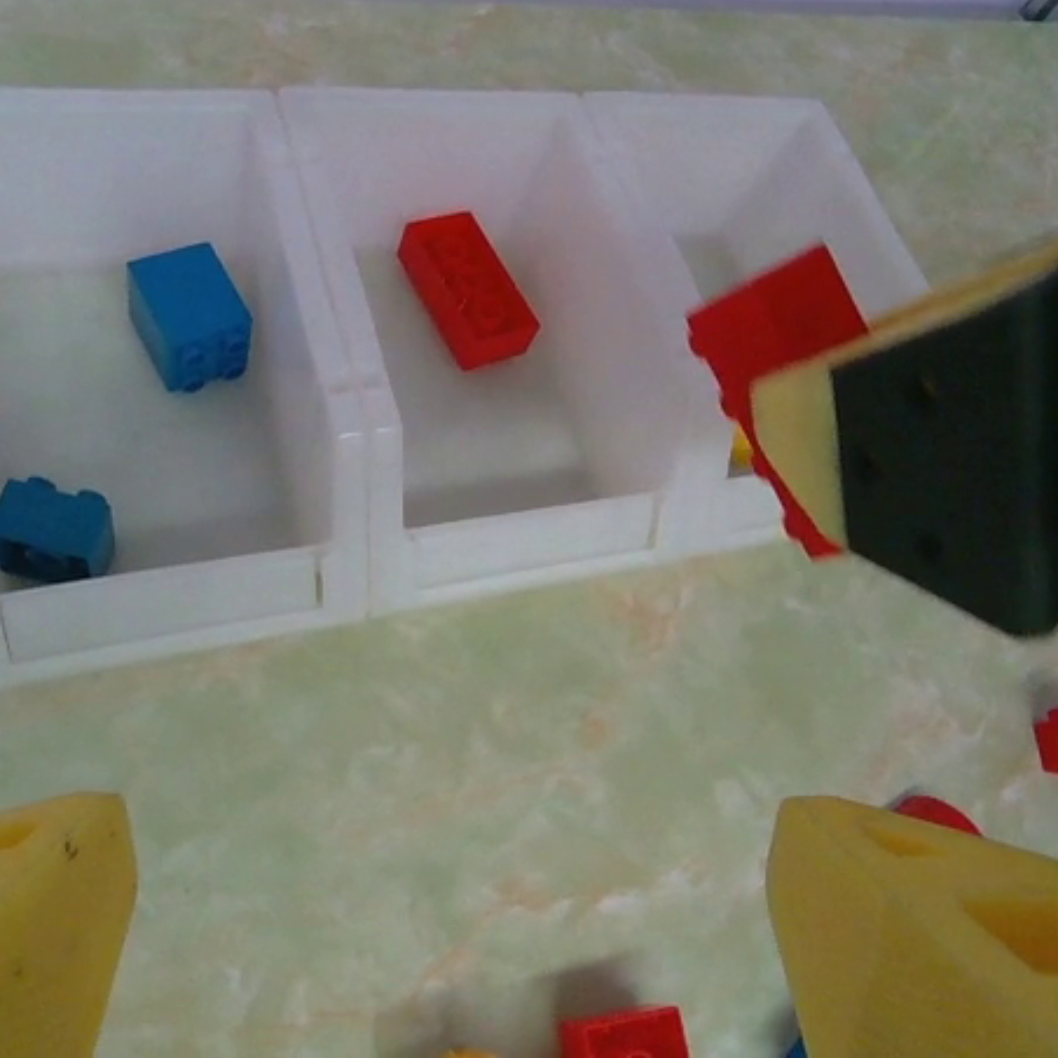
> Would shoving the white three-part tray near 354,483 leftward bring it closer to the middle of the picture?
no
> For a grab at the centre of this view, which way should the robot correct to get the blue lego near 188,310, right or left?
left
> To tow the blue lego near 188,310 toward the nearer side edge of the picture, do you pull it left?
yes
